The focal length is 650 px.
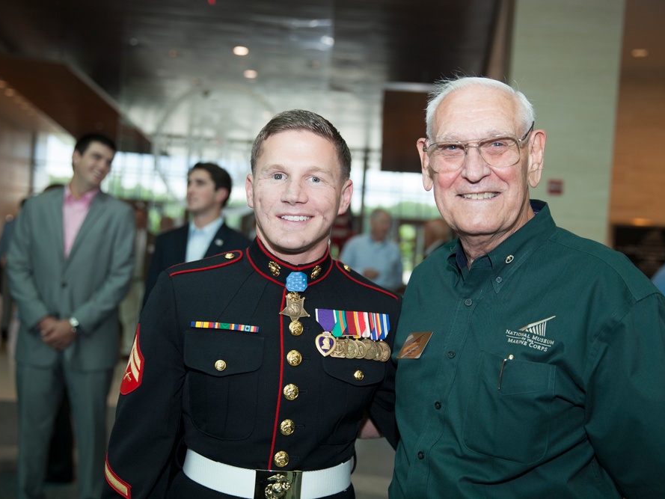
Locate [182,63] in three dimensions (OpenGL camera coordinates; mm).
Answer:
(-1797, 2228, -7795)

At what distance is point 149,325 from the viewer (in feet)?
5.01

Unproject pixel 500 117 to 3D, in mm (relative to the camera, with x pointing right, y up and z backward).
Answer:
(371, 292, -1431)

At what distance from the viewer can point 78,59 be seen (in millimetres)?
8643

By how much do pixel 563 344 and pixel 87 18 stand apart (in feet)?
23.9

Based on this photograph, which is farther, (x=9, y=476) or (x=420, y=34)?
(x=420, y=34)

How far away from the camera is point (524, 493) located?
4.16 ft

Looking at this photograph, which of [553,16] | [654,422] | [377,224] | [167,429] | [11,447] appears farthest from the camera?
[377,224]

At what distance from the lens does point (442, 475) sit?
52.1 inches

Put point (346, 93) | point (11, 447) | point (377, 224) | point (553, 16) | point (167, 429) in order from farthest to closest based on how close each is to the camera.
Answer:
point (346, 93), point (377, 224), point (553, 16), point (11, 447), point (167, 429)

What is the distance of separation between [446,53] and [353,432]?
665 cm

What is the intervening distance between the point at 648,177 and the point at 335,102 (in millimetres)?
4327

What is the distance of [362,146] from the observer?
849 centimetres

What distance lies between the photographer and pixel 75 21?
7.37m

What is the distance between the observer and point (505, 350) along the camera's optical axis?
1331 mm

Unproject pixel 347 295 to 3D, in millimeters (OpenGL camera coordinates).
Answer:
(39, -119, -1681)

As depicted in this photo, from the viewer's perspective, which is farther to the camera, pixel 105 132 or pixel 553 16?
pixel 105 132

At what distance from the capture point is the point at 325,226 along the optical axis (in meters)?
1.52

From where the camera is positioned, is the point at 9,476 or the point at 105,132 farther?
the point at 105,132

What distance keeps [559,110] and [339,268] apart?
12.3 feet

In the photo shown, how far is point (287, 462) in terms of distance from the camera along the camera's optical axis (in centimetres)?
147

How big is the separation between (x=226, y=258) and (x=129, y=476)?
0.57 m

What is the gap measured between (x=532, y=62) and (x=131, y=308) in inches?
199
